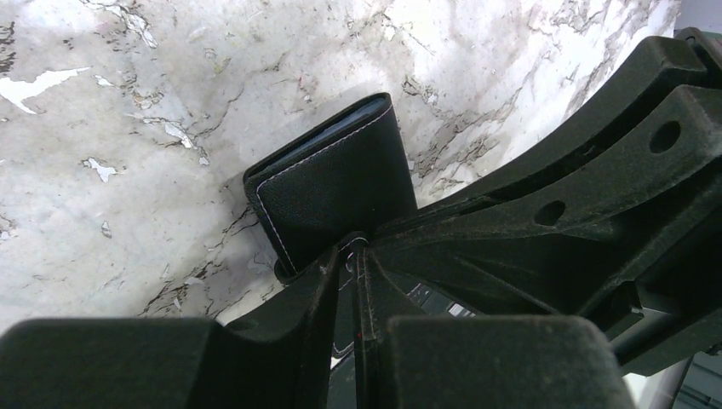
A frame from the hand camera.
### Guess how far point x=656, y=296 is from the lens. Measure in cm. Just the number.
10.3

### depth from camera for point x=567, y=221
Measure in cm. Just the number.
10.0

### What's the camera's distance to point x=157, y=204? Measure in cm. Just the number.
12.2

